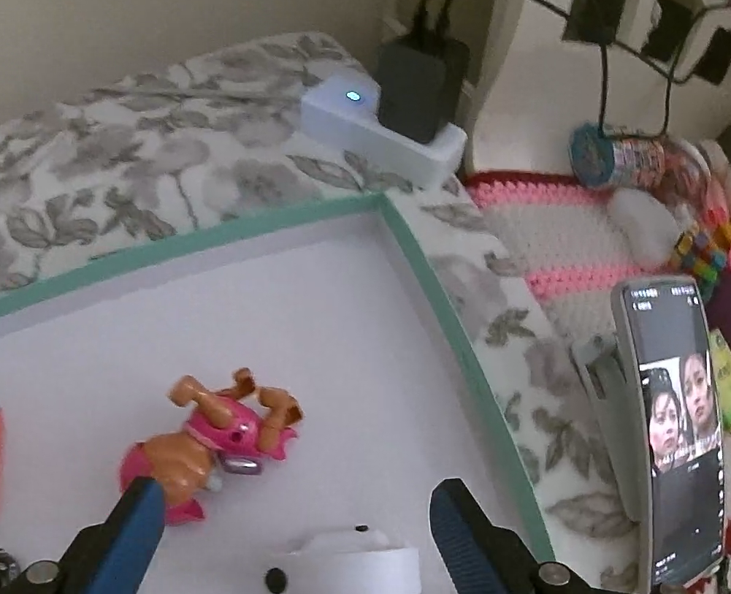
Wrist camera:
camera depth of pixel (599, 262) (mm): 310
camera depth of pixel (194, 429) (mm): 160
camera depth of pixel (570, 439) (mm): 214
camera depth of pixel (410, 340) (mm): 232
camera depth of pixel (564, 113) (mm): 313
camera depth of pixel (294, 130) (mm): 325
